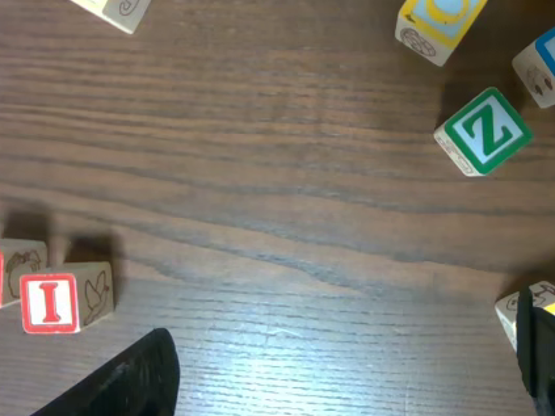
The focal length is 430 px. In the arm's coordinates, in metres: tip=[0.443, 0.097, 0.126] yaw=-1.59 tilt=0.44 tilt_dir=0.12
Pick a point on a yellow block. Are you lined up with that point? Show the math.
Yellow block: at (446, 3)
Going straight down, the gripper lands at: (353, 268)
Gap right in the image ≈ 0.043 m
Gap up in the image ≈ 0.123 m
Image right, in the arm's axes = (cos(yaw), sin(yaw)) = (cos(-1.59), sin(-1.59)) = (-0.019, -1.000)
Image up, in the arm's axes = (-sin(yaw), cos(yaw)) = (1.000, -0.019)
Move = gap right × image right + gap up × image up = 0.043 × (-0.019, -1.000) + 0.123 × (1.000, -0.019) = (0.122, -0.045) m
Target = tip + move = (0.443, 0.097) + (0.122, -0.045) = (0.565, 0.052) m
Length of the move = √(0.122² + (-0.045)²) = 0.130 m
Lined up (within 0.02 m)? 0.130 ≥ 0.02, so no
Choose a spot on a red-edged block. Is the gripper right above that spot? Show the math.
Red-edged block: at (67, 291)
Going straight down, the gripper lands at: (353, 268)
Gap right in the image ≈ -0.140 m
Gap up in the image ≈ -0.009 m
Image right, in the arm's axes = (cos(yaw), sin(yaw)) = (cos(-1.59), sin(-1.59)) = (-0.019, -1.000)
Image up, in the arm's axes = (-sin(yaw), cos(yaw)) = (1.000, -0.019)
Move = gap right × image right + gap up × image up = -0.140 × (-0.019, -1.000) + (-0.009) × (1.000, -0.019) = (-0.006, 0.140) m
Target = tip + move = (0.443, 0.097) + (-0.006, 0.140) = (0.437, 0.237) m
Length of the move = √((-0.006)² + 0.140²) = 0.140 m
Lined up (within 0.02 m)? 0.140 ≥ 0.02, so no
